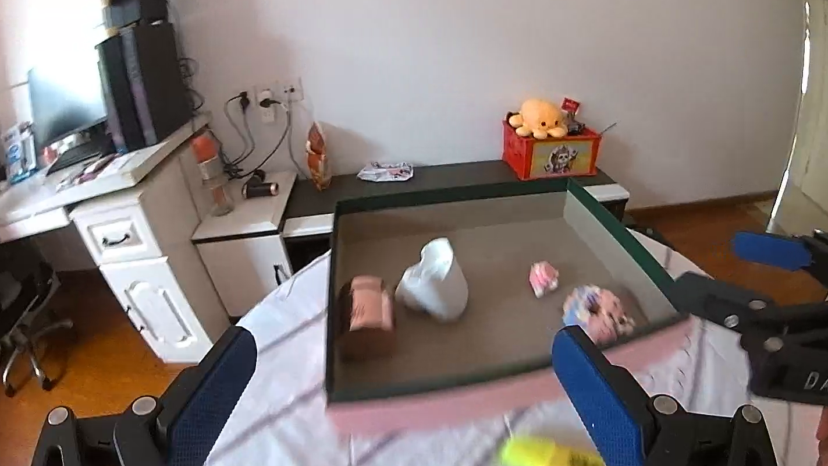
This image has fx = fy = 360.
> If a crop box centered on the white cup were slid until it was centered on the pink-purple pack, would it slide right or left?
Right.
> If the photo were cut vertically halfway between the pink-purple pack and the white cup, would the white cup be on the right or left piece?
Left.
